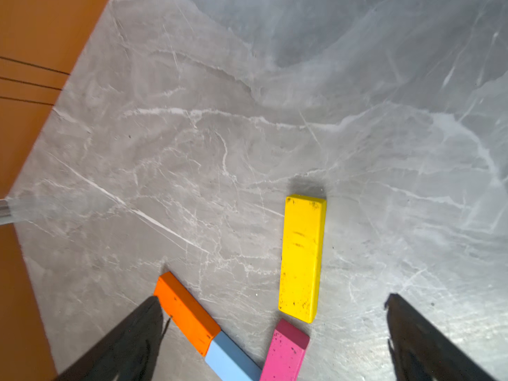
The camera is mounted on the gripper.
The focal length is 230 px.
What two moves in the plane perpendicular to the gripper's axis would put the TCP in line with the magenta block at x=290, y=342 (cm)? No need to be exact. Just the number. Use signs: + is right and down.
(+1, +11)
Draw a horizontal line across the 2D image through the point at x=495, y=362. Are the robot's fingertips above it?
yes
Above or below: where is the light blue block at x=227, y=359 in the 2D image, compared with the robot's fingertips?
below
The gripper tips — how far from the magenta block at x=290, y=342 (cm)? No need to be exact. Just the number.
13
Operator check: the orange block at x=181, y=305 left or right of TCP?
left
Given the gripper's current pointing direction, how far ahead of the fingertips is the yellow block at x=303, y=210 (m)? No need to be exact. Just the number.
0.09
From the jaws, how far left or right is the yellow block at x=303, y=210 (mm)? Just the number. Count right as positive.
+21
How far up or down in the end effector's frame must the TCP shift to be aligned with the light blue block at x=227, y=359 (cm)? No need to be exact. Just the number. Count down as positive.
+16
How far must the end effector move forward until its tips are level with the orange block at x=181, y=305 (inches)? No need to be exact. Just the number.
4
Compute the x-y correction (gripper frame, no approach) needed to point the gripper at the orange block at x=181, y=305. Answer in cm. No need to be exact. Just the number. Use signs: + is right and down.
(-10, +14)
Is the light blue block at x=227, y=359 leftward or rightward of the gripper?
left
